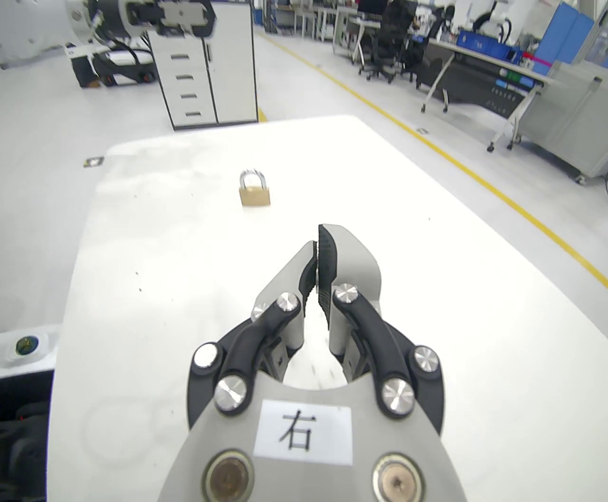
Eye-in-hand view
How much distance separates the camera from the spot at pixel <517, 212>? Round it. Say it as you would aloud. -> five feet
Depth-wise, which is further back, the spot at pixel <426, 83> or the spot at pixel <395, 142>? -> the spot at pixel <426, 83>
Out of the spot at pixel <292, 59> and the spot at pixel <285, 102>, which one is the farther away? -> the spot at pixel <292, 59>
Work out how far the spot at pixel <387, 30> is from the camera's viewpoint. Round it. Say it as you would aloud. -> eleven feet
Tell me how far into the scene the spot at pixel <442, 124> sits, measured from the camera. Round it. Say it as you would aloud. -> nine feet
